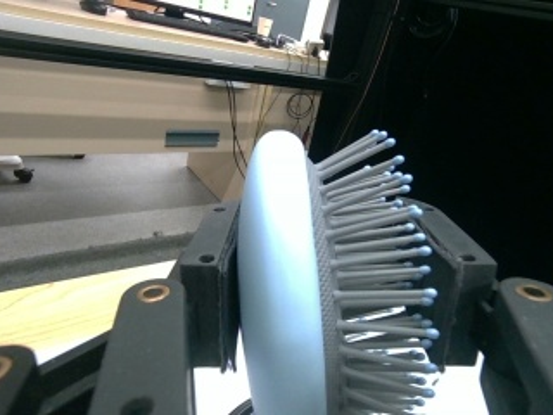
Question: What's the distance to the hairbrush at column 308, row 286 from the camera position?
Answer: 0.071 meters

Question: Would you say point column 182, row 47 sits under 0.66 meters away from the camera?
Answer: no

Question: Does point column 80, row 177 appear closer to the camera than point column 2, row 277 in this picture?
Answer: no

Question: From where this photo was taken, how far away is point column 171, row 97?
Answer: 1.286 meters

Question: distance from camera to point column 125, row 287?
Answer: 0.364 meters

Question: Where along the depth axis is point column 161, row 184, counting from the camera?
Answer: 1.827 meters

